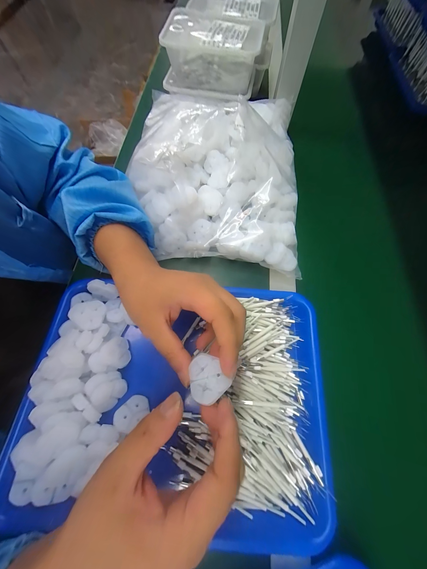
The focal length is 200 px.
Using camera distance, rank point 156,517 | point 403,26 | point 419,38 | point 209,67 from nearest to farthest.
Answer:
point 156,517, point 209,67, point 419,38, point 403,26

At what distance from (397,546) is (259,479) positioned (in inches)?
22.74

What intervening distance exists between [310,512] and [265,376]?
0.418ft

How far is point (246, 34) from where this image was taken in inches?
12.58

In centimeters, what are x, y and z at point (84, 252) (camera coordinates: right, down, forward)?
(-15.5, -4.1, 25.9)

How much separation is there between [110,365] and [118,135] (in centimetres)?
76.0

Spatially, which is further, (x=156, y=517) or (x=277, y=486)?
(x=277, y=486)

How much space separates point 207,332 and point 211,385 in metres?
0.065

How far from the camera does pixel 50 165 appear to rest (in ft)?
0.804

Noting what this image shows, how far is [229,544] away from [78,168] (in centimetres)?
43.8

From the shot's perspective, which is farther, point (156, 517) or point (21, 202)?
point (21, 202)

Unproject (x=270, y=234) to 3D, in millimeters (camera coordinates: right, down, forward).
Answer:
(89, -77, 298)

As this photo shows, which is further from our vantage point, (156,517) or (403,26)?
(403,26)

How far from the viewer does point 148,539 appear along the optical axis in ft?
0.422

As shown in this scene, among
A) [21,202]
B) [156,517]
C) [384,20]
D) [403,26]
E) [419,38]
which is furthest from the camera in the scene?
[384,20]

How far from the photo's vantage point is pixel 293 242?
305 millimetres

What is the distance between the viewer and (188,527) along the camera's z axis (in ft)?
0.417

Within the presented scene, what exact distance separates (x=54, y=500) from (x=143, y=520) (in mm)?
156

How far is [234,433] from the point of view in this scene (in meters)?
0.154

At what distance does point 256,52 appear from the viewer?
0.321m

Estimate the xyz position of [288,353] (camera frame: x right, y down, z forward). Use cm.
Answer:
(9.9, 8.6, 25.9)

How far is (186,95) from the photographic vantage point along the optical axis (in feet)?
1.162

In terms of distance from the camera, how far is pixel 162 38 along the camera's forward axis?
29.9cm
